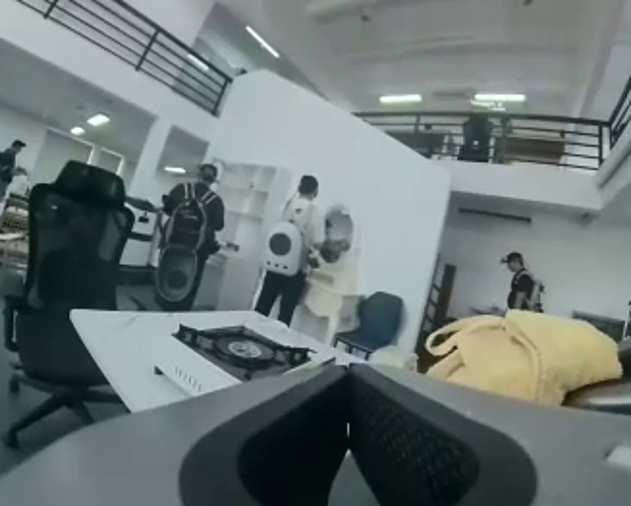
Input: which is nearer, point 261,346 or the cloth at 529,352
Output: the cloth at 529,352
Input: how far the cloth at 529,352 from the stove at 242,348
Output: 0.59 m
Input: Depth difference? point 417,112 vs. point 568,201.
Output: 1.30 m
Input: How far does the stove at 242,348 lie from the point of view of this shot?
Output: 0.62 m
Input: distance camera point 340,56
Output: 6.38 m
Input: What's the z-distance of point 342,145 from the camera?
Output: 3.12 m
